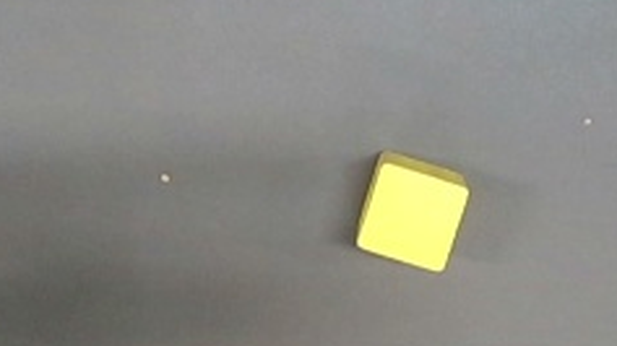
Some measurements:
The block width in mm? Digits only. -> 57
